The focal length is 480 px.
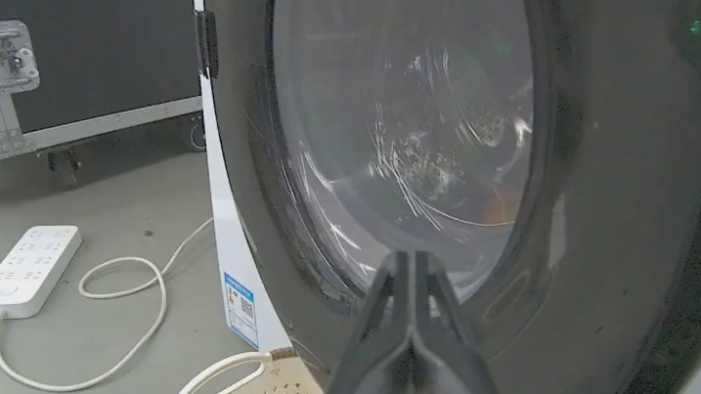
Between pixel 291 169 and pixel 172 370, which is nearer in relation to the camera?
pixel 291 169

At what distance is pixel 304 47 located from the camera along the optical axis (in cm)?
45.5

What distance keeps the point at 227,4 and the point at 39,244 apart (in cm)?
73.5

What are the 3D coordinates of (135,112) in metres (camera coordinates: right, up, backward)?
(-0.503, 0.195, -1.194)

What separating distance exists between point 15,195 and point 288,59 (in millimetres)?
1012

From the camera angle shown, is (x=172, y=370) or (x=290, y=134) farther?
(x=172, y=370)

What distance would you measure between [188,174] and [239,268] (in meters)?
0.714

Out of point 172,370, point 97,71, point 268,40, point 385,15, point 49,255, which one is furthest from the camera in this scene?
point 97,71

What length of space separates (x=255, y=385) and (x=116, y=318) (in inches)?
15.26

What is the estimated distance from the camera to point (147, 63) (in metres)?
1.176

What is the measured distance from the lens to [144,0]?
111.9 cm

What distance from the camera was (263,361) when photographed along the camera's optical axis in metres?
0.546

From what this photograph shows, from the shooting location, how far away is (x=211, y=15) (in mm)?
474

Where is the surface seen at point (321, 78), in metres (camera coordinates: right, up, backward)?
(-0.027, 0.110, -0.463)

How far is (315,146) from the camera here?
481 millimetres

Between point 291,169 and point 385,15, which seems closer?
point 385,15

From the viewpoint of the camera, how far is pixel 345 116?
0.463 m

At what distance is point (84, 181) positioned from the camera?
4.093ft

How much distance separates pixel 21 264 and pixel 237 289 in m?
0.475

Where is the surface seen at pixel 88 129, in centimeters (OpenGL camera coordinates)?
(-57.6, 14.6, -112.4)

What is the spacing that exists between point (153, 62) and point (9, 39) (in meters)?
0.290

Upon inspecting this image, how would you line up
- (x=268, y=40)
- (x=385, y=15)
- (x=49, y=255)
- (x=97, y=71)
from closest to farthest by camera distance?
(x=385, y=15), (x=268, y=40), (x=49, y=255), (x=97, y=71)

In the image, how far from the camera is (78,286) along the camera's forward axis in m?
0.891
